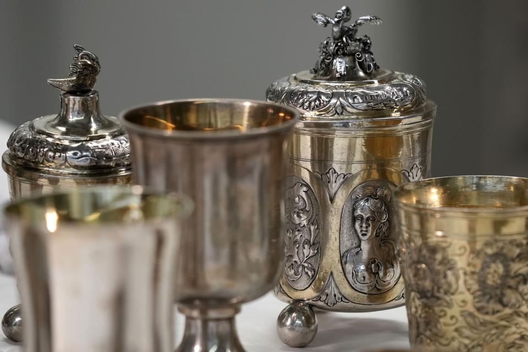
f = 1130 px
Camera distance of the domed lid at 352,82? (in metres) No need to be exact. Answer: 0.66 metres.
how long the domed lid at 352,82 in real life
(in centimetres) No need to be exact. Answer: 9 centimetres.
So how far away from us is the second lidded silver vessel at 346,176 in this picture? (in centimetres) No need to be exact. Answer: 65 centimetres.
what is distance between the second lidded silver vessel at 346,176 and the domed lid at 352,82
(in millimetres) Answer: 57 millimetres.
